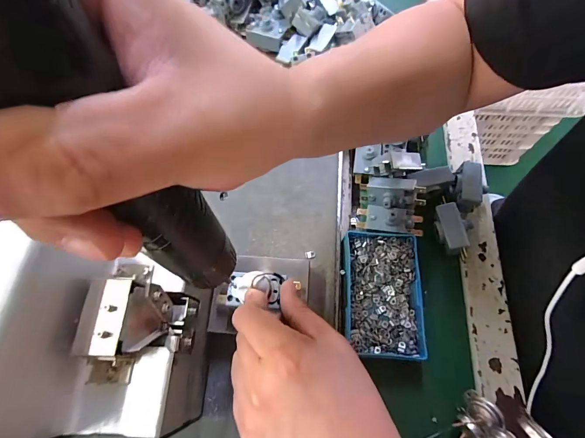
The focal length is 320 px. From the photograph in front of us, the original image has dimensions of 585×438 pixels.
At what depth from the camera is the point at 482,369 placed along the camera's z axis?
0.285 metres

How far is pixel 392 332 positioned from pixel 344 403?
0.460 feet

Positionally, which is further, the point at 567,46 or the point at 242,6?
the point at 242,6

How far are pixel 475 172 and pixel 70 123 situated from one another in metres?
0.356

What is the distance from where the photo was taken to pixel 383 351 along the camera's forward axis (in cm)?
28.4

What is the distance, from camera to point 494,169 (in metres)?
1.131

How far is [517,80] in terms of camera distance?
0.228m

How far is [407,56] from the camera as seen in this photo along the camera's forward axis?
0.193 m

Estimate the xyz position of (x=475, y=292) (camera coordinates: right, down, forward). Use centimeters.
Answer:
(17.9, 7.2, 31.2)

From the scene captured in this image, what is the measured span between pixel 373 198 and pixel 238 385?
224 millimetres

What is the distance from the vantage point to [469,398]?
0.249m

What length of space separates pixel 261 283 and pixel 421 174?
211mm

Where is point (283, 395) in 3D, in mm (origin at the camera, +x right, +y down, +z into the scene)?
(-5, 94, 168)

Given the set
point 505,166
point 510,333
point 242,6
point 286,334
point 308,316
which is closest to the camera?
point 286,334

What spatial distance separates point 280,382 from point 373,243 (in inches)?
7.32

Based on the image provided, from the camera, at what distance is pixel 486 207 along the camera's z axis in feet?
1.116

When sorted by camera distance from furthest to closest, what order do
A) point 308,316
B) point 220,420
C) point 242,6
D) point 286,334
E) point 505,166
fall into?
point 505,166, point 242,6, point 220,420, point 308,316, point 286,334

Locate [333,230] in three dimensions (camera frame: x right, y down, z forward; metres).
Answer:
(0.041, 0.011, 0.315)

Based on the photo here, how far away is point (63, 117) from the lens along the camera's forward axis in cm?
6.0

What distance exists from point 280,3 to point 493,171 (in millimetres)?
1047

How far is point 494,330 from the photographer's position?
29.6 cm

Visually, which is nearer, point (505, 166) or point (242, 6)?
point (242, 6)

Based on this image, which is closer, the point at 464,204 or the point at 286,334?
the point at 286,334
